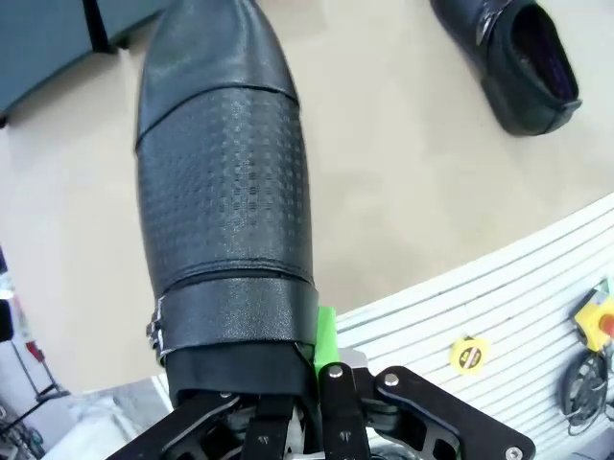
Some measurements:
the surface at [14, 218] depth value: 363 millimeters
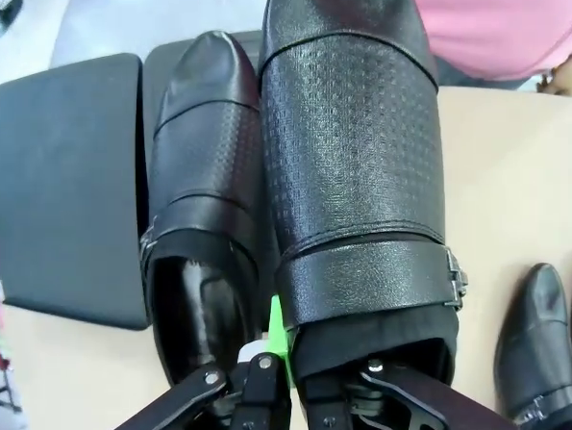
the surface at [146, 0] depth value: 1490 millimeters
